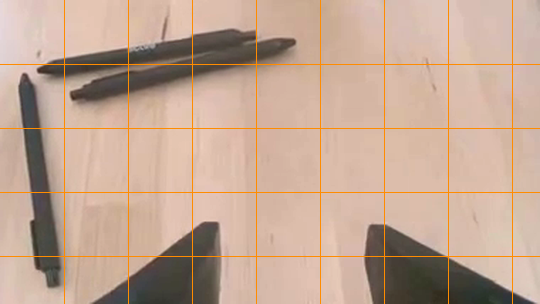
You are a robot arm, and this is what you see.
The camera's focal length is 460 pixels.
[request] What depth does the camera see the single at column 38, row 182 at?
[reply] 27.0 cm
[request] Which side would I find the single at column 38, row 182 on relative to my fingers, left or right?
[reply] left
